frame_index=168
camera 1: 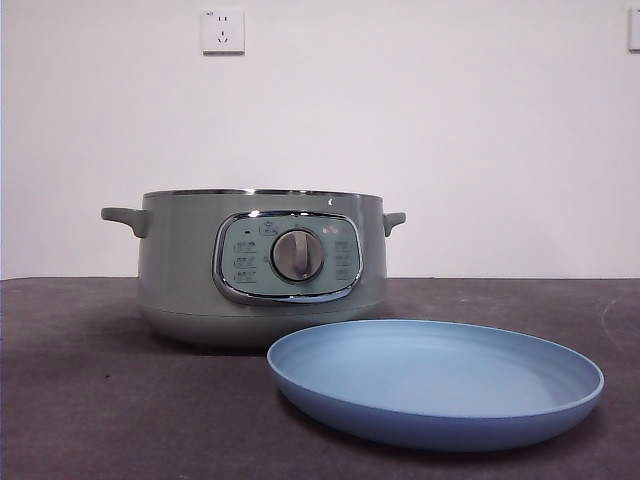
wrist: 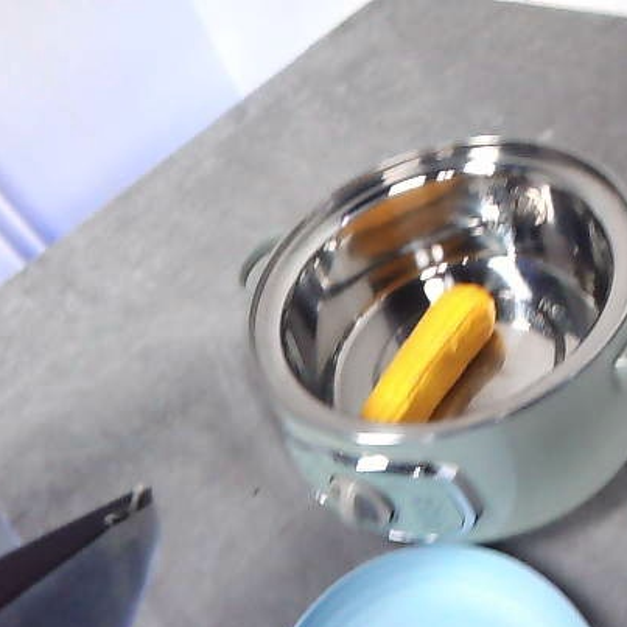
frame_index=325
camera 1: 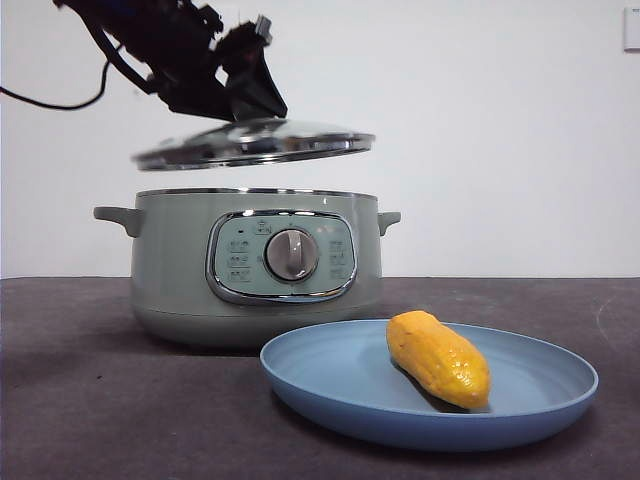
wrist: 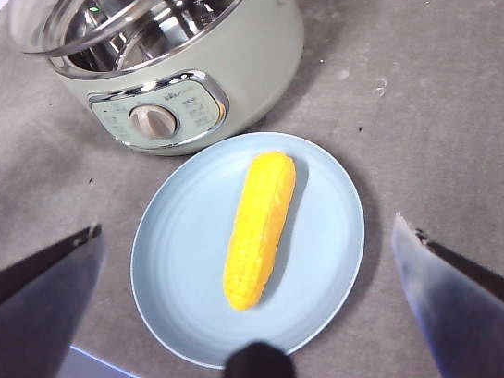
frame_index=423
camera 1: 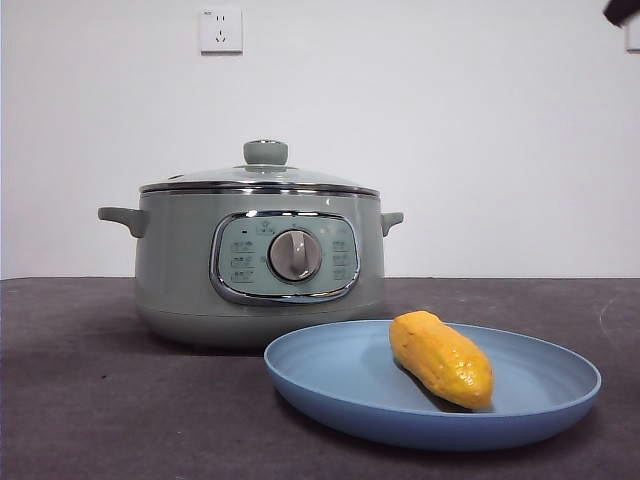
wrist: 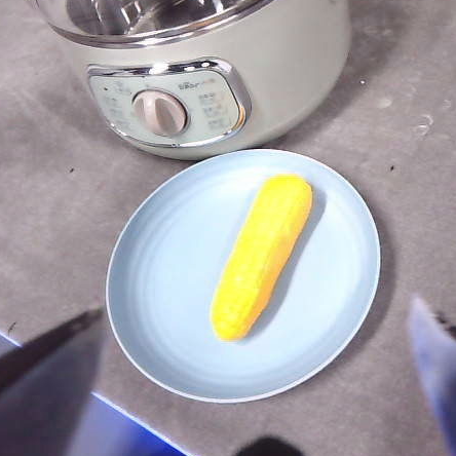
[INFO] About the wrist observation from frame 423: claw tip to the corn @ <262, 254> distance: 18.0 centimetres
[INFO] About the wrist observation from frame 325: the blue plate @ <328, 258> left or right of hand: Right
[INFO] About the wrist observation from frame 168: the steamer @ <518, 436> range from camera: 34.8 centimetres
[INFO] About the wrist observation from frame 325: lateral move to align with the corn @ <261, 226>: Right by 0.7 centimetres
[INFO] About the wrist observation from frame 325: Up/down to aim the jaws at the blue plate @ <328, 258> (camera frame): Down
